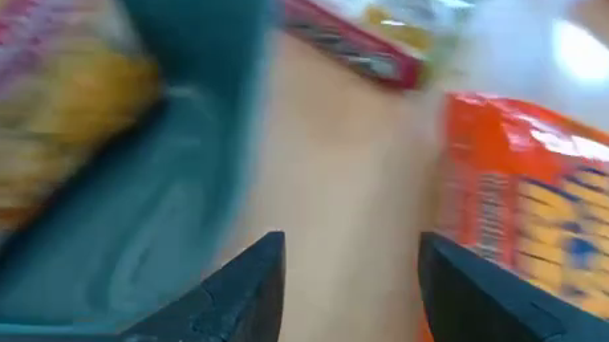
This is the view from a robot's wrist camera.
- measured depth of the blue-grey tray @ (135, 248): 172 millimeters
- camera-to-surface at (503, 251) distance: 159 millimeters
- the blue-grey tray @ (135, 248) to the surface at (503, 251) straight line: 143 millimeters
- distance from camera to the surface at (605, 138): 199 millimeters
